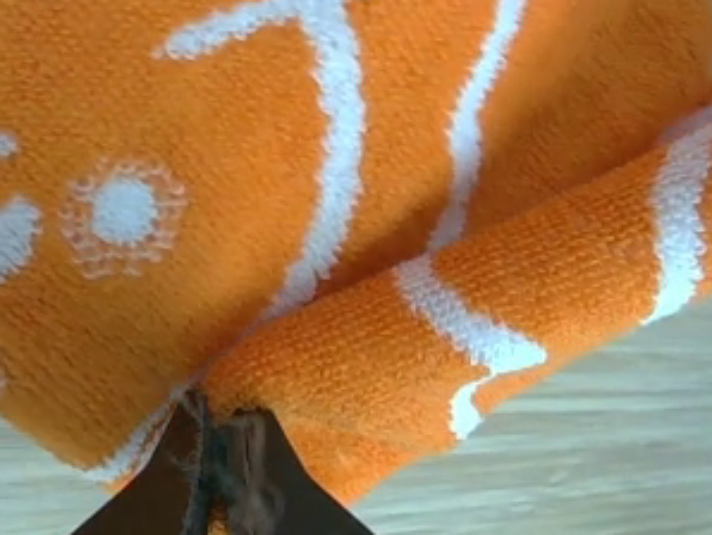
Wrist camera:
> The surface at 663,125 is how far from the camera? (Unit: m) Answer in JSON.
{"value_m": 0.173}
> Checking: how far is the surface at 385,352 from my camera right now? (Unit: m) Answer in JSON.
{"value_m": 0.143}
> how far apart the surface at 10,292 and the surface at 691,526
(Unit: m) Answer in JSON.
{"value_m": 0.255}
